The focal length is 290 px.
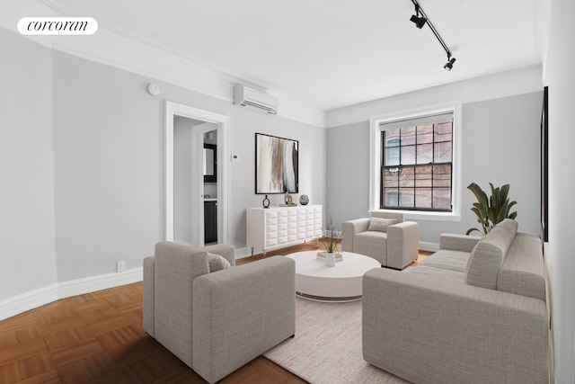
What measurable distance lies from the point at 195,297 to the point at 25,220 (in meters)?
2.09

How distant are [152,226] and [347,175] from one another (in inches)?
155

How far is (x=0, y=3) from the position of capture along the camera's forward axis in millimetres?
2361

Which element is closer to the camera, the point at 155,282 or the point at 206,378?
the point at 206,378

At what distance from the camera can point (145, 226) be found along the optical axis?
3.44m

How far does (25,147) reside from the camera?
256 cm

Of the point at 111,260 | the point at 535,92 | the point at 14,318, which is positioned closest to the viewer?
the point at 14,318

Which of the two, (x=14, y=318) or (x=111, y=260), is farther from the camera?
(x=111, y=260)

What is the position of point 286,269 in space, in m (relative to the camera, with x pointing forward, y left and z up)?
(1.96, 0.01, -0.53)

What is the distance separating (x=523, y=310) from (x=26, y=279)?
3.64m

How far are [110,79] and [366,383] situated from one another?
11.9 ft

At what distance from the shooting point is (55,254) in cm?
281

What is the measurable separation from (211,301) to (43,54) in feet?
9.49

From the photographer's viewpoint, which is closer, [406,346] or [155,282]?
[406,346]

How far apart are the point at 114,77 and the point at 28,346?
8.52 ft

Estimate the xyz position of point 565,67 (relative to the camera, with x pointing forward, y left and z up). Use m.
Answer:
(1.17, -1.13, 0.50)

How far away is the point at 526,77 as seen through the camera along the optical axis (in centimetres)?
404

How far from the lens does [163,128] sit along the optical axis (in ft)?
11.7

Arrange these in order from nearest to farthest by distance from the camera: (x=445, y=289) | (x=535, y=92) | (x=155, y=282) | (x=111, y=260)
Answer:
(x=445, y=289) < (x=155, y=282) < (x=111, y=260) < (x=535, y=92)

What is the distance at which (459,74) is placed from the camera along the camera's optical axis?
4285 mm

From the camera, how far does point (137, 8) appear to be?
8.87ft

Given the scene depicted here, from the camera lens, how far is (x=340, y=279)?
2.59m

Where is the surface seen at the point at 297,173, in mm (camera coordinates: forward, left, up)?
(5633, -202, 370)
